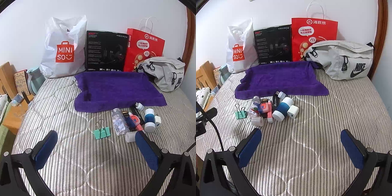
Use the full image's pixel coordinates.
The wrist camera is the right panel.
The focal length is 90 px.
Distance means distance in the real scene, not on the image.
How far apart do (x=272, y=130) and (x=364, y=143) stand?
28.5 centimetres

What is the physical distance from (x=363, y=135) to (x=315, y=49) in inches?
15.48

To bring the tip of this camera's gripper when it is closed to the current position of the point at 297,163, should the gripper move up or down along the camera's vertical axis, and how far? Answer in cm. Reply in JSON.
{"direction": "down", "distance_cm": 11.8}

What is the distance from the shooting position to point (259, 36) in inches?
16.12

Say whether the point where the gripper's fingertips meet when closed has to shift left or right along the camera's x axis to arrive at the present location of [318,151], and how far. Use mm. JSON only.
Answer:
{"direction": "right", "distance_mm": 51}

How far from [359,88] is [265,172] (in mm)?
487

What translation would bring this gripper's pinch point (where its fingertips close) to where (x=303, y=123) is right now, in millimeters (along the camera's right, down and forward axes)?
(16, 34, 138)

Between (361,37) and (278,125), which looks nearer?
(278,125)

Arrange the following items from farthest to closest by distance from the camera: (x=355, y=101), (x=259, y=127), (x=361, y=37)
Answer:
(x=361, y=37)
(x=355, y=101)
(x=259, y=127)

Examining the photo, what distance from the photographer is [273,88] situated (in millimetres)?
328

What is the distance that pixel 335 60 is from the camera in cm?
33.4

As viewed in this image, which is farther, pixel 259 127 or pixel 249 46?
pixel 249 46

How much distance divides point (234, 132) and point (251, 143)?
245mm

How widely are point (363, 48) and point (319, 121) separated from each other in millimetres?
442

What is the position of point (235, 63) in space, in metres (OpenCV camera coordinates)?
(-0.361, -0.211, 0.461)

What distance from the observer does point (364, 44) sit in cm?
33.5

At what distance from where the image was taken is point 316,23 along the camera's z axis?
328 millimetres

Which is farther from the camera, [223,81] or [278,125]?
[223,81]

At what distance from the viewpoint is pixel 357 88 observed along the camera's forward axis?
1.185ft

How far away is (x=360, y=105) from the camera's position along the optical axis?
0.292 meters

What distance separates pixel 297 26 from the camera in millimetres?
346

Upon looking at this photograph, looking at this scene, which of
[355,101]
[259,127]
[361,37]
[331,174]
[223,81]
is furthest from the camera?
[223,81]

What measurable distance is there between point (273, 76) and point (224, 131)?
33.0 cm

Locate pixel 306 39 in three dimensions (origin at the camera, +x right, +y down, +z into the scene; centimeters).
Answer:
(5.4, -29.4, 39.3)

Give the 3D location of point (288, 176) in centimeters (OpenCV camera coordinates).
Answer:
(-1.8, 18.8, 16.5)

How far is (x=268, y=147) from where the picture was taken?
221 millimetres

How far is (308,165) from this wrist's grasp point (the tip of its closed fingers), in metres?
0.136
